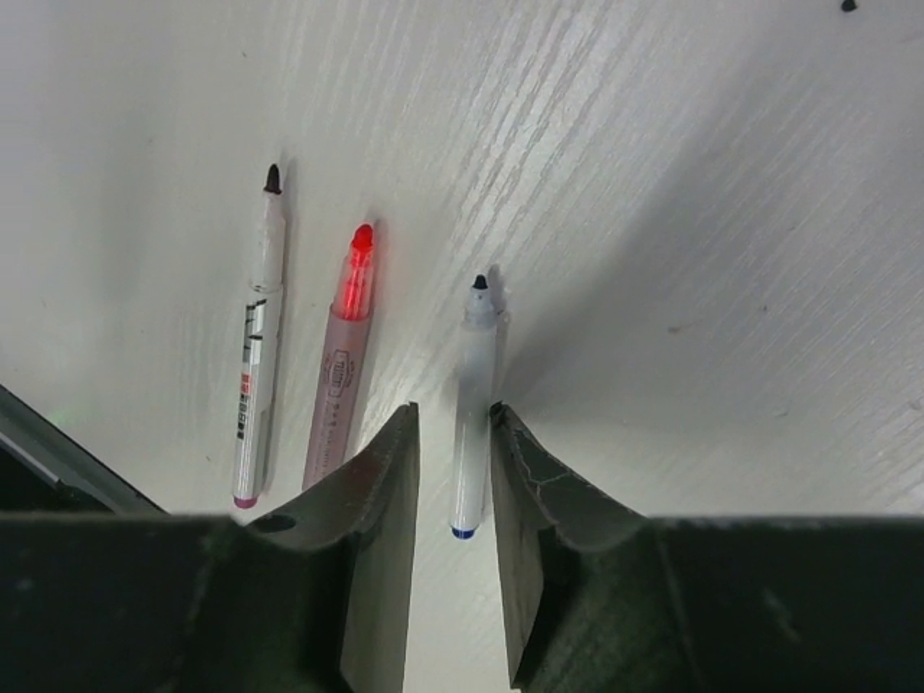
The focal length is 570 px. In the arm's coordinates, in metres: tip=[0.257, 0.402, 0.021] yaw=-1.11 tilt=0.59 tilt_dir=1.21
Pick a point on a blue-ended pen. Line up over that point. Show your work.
Blue-ended pen: pixel (474, 390)
Going straight down, the gripper lands at: (460, 405)
Gap right in the picture ~ 0.004 m
Gap up in the picture ~ 0.006 m
Picture right, in the arm's axes = (cos(yaw), sin(yaw)) = (cos(-1.11), sin(-1.11)) = (0.445, -0.896)
Picture up, in the arm's axes = (-sin(yaw), cos(yaw)) = (0.896, 0.445)
Move = gap right * picture right + gap up * picture up = 0.004 * (0.445, -0.896) + 0.006 * (0.896, 0.445) = (0.007, -0.001) m
Target = tip + move = (0.257, 0.402) + (0.007, -0.001) = (0.264, 0.401) m
Length of the move = sqrt(0.007**2 + (-0.001)**2) = 0.007 m
Already lined up (within 0.02 m)? 0.007 < 0.02, so yes
